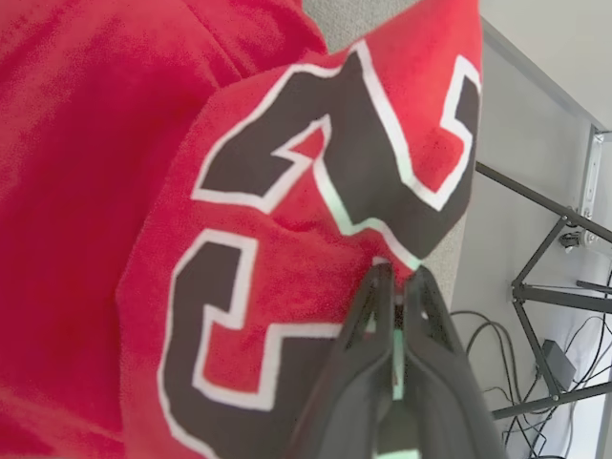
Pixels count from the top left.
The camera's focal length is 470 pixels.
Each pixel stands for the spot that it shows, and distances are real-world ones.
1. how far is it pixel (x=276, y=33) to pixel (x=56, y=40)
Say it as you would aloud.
Three inches.
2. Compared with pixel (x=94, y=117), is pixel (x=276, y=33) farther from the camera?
Yes.
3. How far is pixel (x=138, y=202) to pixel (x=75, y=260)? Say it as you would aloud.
One inch.
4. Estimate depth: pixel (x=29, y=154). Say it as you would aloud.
Six inches.
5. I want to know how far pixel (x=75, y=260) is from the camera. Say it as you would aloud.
Seven inches.
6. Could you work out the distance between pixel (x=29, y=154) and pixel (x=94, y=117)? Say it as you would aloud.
One inch.
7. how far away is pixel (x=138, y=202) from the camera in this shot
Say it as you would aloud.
Seven inches.
